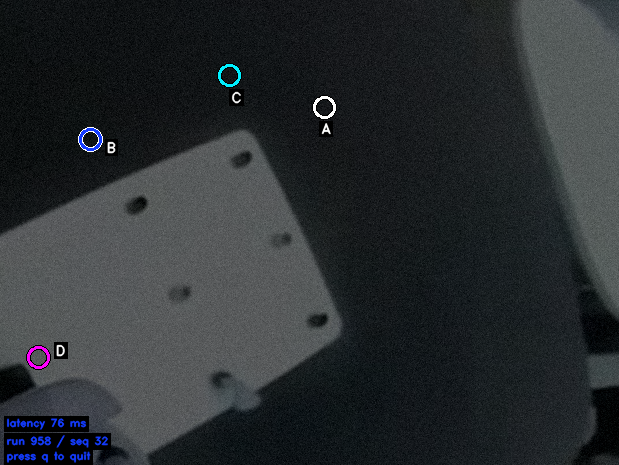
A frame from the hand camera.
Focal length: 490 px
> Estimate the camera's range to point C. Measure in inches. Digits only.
13.5
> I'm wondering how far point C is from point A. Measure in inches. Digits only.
3.1
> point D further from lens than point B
No
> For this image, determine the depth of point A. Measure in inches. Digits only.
15.0
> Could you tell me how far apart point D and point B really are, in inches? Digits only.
5.5
